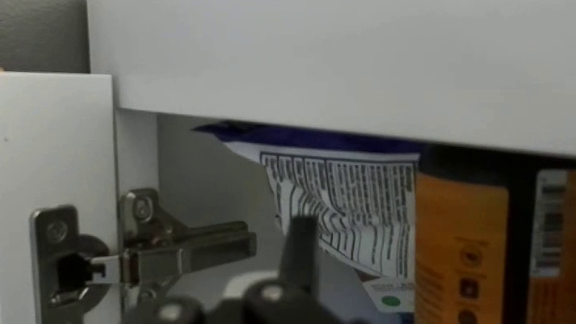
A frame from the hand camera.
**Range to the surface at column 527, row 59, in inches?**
4 inches.

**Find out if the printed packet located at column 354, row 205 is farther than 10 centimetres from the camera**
Yes.

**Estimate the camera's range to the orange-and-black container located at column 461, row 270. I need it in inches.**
5 inches.

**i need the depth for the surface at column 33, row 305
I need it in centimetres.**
26 centimetres.

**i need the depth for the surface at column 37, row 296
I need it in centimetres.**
25 centimetres.

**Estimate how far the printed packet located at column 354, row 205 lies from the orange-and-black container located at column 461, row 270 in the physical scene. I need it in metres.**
0.09 metres.

